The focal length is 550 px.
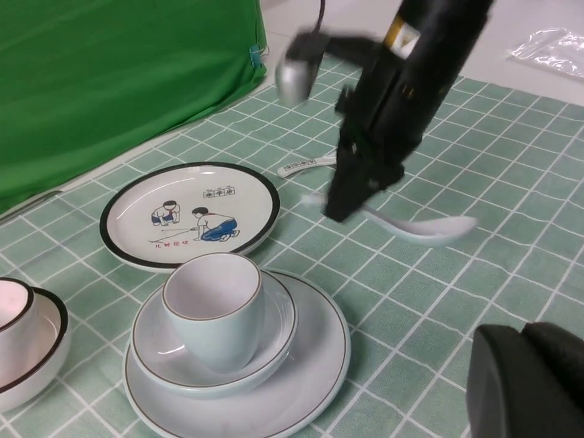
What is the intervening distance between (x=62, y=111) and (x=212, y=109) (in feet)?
0.743

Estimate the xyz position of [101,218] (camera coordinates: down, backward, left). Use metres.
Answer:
(-0.001, -0.587, 0.201)

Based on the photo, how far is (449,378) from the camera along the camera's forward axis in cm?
43.1

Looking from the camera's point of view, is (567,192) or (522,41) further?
(522,41)

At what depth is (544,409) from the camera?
8.5cm

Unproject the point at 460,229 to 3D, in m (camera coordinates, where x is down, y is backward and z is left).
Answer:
(0.011, -0.567, -0.175)

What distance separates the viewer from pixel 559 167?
26.08 inches

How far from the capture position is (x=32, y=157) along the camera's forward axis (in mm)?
651

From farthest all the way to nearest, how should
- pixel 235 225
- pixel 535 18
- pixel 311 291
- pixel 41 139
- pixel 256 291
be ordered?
pixel 535 18 > pixel 41 139 > pixel 235 225 > pixel 311 291 > pixel 256 291

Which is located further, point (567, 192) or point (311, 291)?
point (567, 192)

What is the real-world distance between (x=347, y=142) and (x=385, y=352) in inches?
7.06

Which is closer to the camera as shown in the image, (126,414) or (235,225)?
(126,414)

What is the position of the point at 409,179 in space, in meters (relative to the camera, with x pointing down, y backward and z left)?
(-0.047, -0.660, -0.141)

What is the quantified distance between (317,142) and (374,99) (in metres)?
0.360

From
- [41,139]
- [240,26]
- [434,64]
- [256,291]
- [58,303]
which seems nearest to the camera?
[434,64]

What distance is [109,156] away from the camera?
72.5 centimetres

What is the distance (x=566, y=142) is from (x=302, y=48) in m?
0.483

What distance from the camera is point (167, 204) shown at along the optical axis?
630mm

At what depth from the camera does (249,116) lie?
2.661ft

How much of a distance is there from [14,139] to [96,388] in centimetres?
33.4

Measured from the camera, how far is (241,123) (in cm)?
79.5

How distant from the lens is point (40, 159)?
660 millimetres

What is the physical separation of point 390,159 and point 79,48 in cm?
44.2
